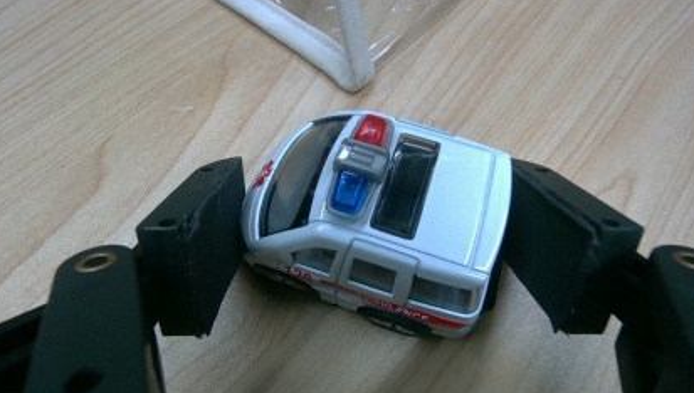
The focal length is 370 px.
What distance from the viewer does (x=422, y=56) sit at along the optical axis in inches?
5.20

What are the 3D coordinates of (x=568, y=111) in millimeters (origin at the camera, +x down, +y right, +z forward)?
(-29, 75, 122)

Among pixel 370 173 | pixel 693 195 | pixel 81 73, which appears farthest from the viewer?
pixel 81 73

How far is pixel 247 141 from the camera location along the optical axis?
11.7 centimetres

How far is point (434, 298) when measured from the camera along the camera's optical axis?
0.256 ft

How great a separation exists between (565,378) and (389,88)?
9.9cm

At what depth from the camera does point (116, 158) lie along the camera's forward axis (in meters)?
0.115

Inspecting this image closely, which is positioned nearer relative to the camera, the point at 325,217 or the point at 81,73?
the point at 325,217

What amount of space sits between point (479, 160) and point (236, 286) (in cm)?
7.1

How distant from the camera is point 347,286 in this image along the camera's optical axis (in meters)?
0.081

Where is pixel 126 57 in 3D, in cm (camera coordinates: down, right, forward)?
(-5.1, -8.1, 13.3)

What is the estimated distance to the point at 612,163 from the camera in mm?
114

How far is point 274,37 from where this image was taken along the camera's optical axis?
0.446 feet

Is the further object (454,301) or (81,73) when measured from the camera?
(81,73)

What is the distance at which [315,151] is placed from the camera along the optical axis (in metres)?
0.091

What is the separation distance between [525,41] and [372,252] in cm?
11.1

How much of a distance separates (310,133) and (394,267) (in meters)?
0.040

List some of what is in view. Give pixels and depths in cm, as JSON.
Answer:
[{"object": "toy ambulance", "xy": [378, 222], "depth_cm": 7.7}]
